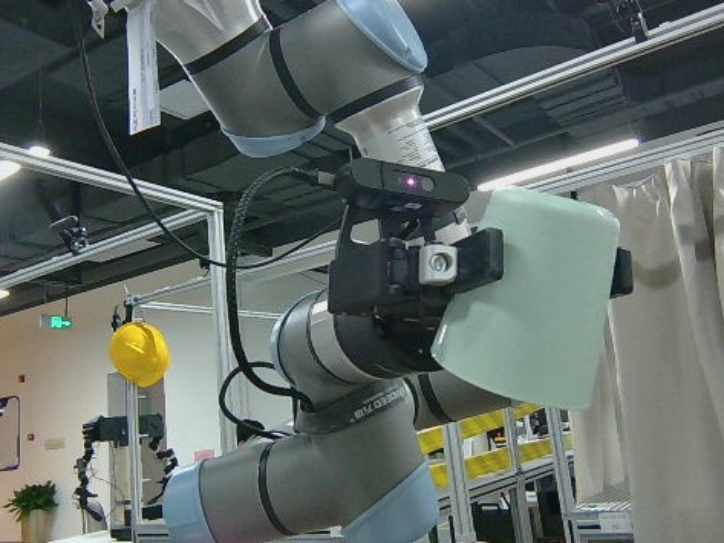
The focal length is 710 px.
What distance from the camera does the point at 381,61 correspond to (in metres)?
0.747

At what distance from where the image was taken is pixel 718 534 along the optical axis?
1.655 m

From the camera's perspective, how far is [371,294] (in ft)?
1.502

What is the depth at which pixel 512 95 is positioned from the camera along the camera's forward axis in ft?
4.833

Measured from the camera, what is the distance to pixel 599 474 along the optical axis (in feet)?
7.228

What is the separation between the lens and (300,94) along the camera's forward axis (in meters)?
0.792

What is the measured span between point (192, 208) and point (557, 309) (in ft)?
5.176

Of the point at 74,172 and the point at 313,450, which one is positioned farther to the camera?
the point at 74,172

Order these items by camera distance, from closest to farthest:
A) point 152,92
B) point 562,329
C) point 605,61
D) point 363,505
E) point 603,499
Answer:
point 562,329, point 363,505, point 152,92, point 605,61, point 603,499

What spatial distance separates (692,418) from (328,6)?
4.756 ft

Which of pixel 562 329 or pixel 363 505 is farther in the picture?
pixel 363 505

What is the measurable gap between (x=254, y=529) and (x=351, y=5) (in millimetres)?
532

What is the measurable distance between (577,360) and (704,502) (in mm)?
1532

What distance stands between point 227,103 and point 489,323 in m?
0.509

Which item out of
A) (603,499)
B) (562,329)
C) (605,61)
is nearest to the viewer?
(562,329)

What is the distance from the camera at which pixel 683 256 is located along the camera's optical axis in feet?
5.787

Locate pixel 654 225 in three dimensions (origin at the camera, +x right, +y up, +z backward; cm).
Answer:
(77.7, 12.2, -186.6)

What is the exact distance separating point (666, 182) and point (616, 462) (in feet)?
3.071

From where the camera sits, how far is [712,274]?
1.753 meters

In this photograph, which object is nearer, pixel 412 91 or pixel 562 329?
pixel 562 329

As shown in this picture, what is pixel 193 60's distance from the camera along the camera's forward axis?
0.798m

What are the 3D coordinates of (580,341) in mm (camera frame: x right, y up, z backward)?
(132, -42, -424)

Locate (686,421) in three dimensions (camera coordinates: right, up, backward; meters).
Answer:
(0.810, -0.375, -1.756)
